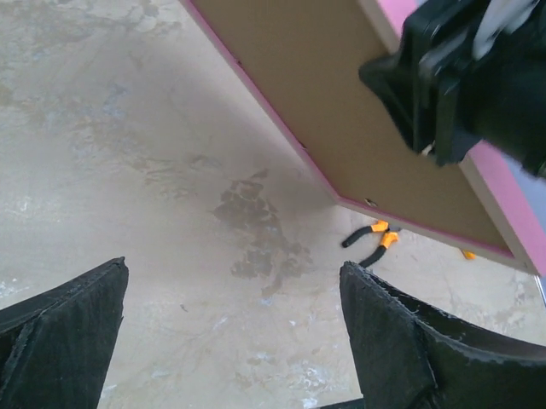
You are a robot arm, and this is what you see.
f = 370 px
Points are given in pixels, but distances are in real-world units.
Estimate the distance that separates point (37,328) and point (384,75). 22.3 cm
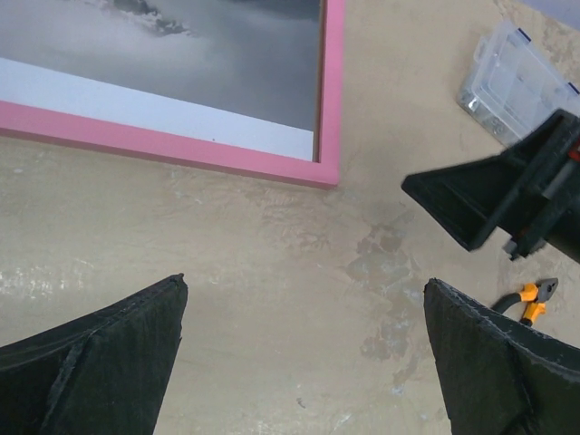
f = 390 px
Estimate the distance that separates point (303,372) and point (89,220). 22.7 cm
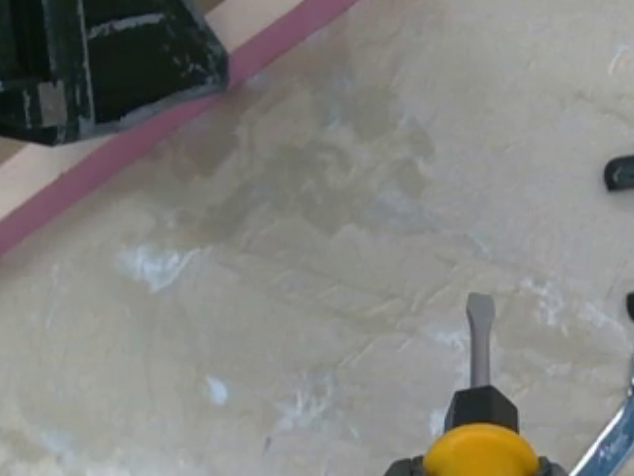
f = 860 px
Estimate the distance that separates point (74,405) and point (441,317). 13.0 cm
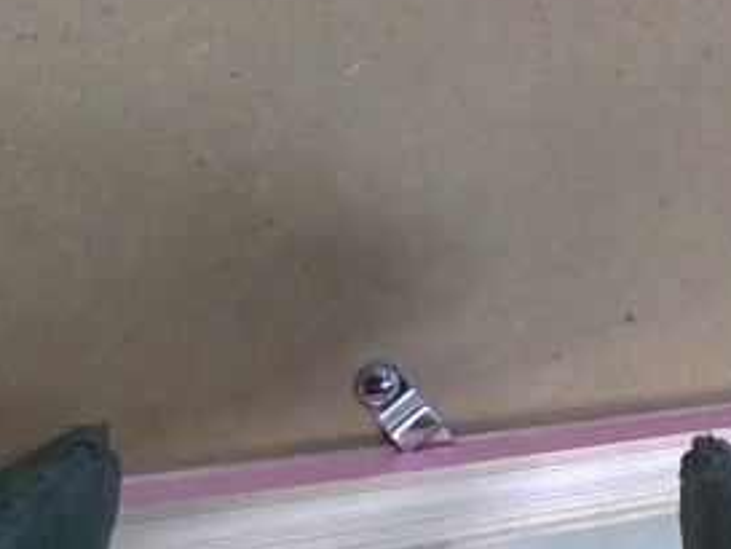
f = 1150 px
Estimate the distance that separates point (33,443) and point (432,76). 7.6 cm
